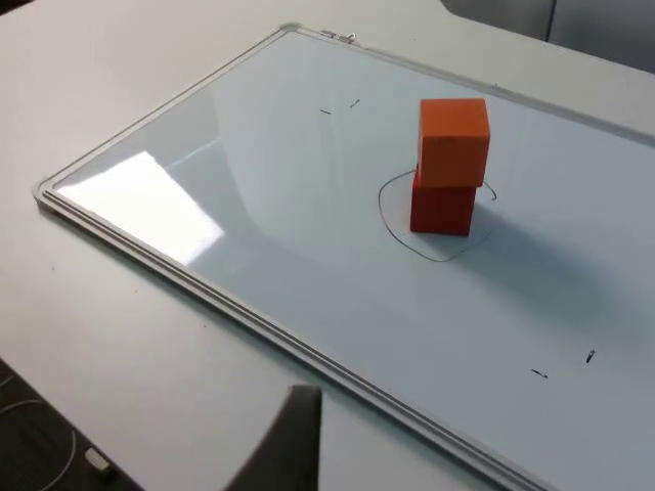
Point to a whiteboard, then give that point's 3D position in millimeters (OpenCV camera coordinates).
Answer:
(257,225), at (-61, -34, 553)

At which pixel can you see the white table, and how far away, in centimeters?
(103,338), 48.6 centimeters

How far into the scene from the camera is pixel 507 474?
0.393 metres

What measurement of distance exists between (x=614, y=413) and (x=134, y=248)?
0.395m

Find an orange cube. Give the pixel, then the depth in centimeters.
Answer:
[453,141], 46.1 centimeters

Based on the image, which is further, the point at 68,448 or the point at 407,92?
the point at 68,448

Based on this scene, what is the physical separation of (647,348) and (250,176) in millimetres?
367

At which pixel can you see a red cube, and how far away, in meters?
[443, 206], 0.509 meters

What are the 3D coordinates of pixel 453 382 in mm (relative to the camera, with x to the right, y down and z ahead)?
(89, 83, 437)

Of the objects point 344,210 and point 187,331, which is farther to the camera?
point 344,210

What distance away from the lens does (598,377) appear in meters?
0.434

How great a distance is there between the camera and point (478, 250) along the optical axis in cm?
51.8

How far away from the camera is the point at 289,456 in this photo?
3.41 inches

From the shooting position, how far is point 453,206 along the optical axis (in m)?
0.508

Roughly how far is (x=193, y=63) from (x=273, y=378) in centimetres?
46.8

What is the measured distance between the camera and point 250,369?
1.502 ft

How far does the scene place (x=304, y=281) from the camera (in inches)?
19.93

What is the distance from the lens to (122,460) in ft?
1.365

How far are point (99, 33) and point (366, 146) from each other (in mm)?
439

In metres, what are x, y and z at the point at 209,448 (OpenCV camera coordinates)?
(-0.078, 0.123, 0.418)
